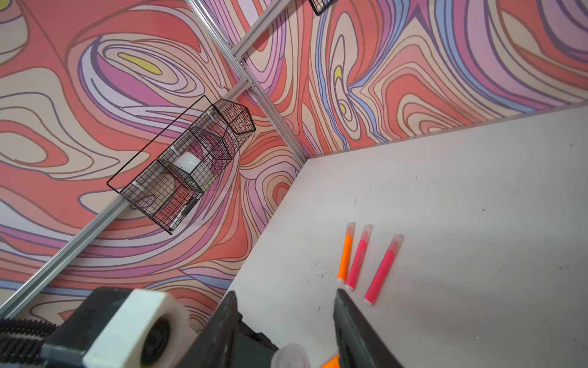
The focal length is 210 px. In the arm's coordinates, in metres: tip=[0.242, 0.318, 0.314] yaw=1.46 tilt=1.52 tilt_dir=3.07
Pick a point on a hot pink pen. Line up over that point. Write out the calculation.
Hot pink pen: at (378, 280)
Going straight down, the gripper lands: below the image
Offset right in the image ≈ 0.004 m
Offset up in the image ≈ 0.184 m
Image right, in the arm's axes = (cos(yaw), sin(yaw)) = (cos(1.46), sin(1.46)) = (0.111, 0.994)
Image up, in the arm's axes = (-sin(yaw), cos(yaw)) = (-0.994, 0.111)
Move = offset right * image right + offset up * image up = 0.004 * (0.111, 0.994) + 0.184 * (-0.994, 0.111) = (-0.182, 0.024) m
Goal = tip + move = (0.242, 0.318) + (-0.182, 0.024) = (0.060, 0.342) m
Distance to move = sqrt((-0.182)^2 + 0.024^2) = 0.184 m
Lined up before moving (within 0.02 m)? 0.184 >= 0.02, so no
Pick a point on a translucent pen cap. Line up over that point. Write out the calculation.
Translucent pen cap: at (368, 228)
Going straight down, the gripper lands: below the image
Offset right in the image ≈ 0.026 m
Offset up in the image ≈ 0.296 m
Image right, in the arm's axes = (cos(yaw), sin(yaw)) = (cos(1.46), sin(1.46)) = (0.111, 0.994)
Image up, in the arm's axes = (-sin(yaw), cos(yaw)) = (-0.994, 0.111)
Move = offset right * image right + offset up * image up = 0.026 * (0.111, 0.994) + 0.296 * (-0.994, 0.111) = (-0.291, 0.059) m
Goal = tip + move = (0.242, 0.318) + (-0.291, 0.059) = (-0.049, 0.377) m
Distance to move = sqrt((-0.291)^2 + 0.059^2) = 0.297 m
Lined up before moving (within 0.02 m)? 0.297 >= 0.02, so no
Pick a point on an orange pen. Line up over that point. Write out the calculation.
Orange pen: at (346, 256)
Going straight down, the gripper lands: below the image
Offset right in the image ≈ -0.039 m
Offset up in the image ≈ 0.255 m
Image right, in the arm's axes = (cos(yaw), sin(yaw)) = (cos(1.46), sin(1.46)) = (0.111, 0.994)
Image up, in the arm's axes = (-sin(yaw), cos(yaw)) = (-0.994, 0.111)
Move = offset right * image right + offset up * image up = -0.039 * (0.111, 0.994) + 0.255 * (-0.994, 0.111) = (-0.258, -0.010) m
Goal = tip + move = (0.242, 0.318) + (-0.258, -0.010) = (-0.016, 0.308) m
Distance to move = sqrt((-0.258)^2 + (-0.010)^2) = 0.258 m
Lined up before moving (within 0.02 m)? 0.258 >= 0.02, so no
